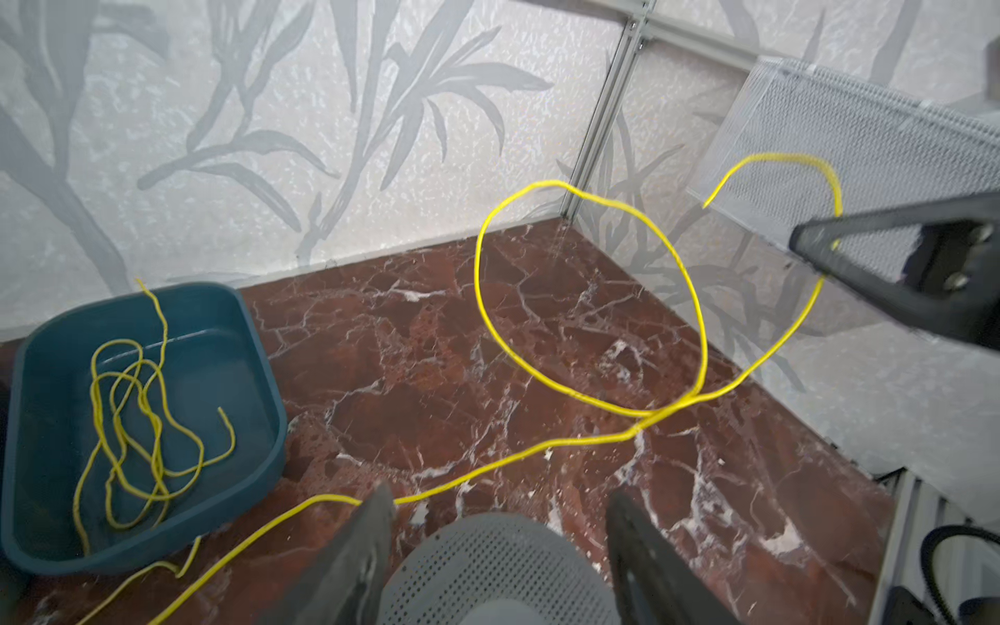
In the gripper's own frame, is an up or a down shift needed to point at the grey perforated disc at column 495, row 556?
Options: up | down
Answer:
down
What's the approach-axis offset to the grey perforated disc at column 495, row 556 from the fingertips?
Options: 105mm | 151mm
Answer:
105mm
